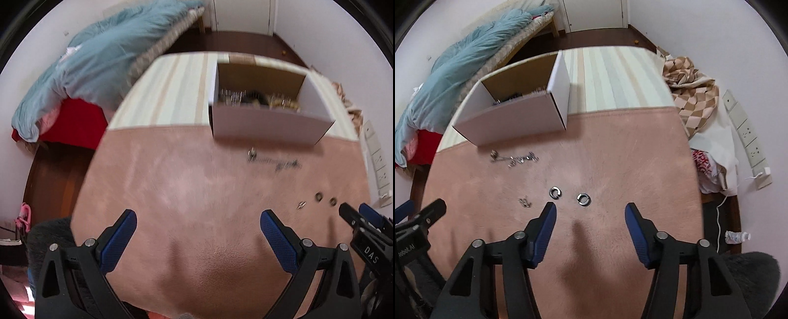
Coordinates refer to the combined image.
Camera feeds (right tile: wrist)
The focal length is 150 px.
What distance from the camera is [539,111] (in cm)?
16.6

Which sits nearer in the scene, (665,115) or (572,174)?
(572,174)

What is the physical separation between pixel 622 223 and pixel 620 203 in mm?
22

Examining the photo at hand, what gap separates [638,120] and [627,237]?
151mm

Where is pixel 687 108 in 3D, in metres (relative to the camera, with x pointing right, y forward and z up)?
(0.410, 0.513, 0.248)

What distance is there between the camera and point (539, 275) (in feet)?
0.433

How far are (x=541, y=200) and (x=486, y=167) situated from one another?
118 millimetres

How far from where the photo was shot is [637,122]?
19.7 centimetres

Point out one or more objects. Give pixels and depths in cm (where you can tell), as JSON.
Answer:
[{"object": "white box", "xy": [512, 122], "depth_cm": 17.9}, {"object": "silver chain", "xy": [514, 158]}, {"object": "striped cloth", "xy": [611, 78], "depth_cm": 24.6}, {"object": "pink cloth", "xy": [616, 159], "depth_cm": 17.9}]

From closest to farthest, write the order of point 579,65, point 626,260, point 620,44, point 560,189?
point 626,260 < point 560,189 < point 579,65 < point 620,44

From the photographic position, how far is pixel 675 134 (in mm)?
183

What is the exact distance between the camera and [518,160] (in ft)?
0.640

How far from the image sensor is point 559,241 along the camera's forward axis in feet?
0.483

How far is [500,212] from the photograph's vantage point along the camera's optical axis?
0.168 m

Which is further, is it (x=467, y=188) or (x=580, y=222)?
(x=467, y=188)

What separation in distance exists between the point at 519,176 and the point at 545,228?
12.0 cm

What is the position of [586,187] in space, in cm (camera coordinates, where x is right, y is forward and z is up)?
(-0.4, 16.9, -2.4)

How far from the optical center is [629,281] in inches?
4.75
